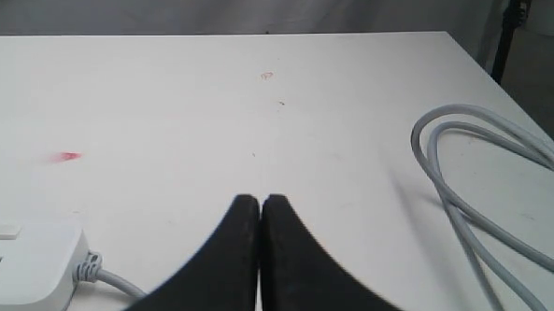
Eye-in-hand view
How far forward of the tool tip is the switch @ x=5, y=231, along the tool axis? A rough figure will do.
17 cm
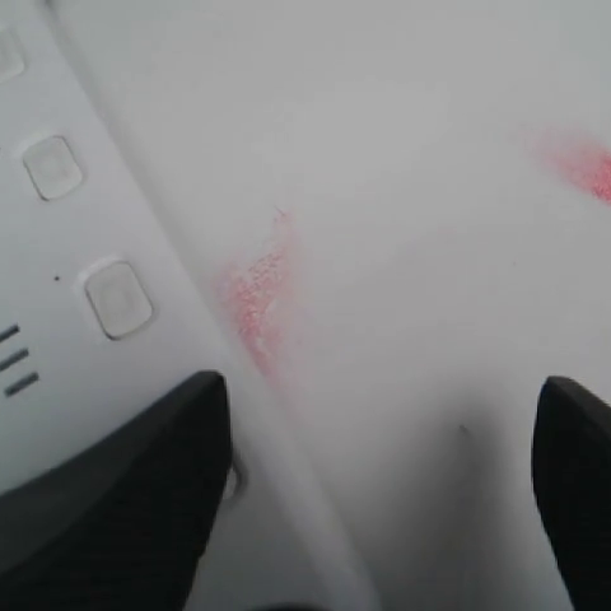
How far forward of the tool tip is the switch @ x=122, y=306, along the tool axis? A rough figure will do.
2 cm
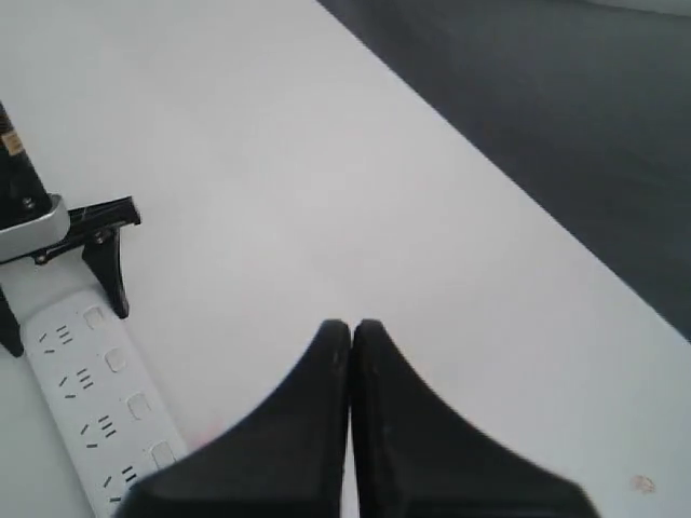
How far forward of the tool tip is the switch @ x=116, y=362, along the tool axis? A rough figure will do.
26 cm
